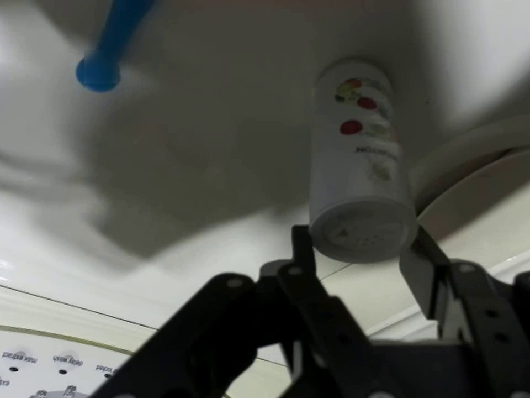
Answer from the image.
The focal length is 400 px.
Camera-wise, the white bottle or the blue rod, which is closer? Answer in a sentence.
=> The nearer to the camera, of the white bottle and the blue rod, is the white bottle.
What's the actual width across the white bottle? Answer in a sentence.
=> The real-world width of the white bottle is close to 36 millimeters.
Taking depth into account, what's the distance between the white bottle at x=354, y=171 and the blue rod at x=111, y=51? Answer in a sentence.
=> Measured point to point, the white bottle and the blue rod are 124 millimeters apart.
